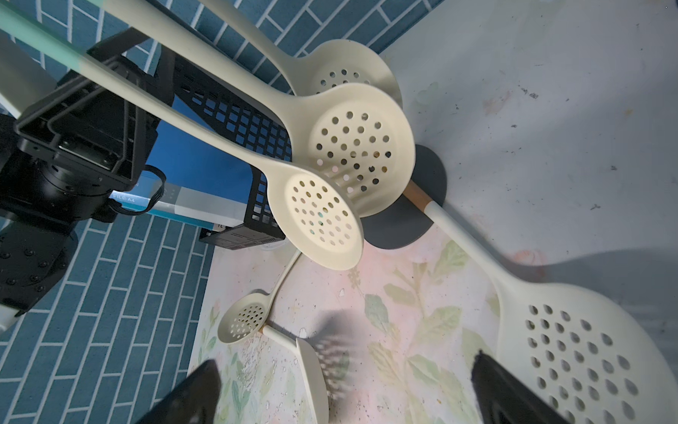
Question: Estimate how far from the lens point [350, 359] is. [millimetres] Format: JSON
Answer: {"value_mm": 324}

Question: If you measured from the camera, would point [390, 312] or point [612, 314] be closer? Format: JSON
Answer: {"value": "point [612, 314]"}

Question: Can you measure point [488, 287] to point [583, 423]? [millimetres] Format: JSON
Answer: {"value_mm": 102}

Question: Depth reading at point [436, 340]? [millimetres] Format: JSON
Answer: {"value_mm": 259}

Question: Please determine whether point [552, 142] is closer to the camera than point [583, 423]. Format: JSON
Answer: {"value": false}

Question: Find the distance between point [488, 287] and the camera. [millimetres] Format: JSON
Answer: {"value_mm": 241}

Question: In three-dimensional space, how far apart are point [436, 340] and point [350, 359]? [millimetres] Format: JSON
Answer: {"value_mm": 121}

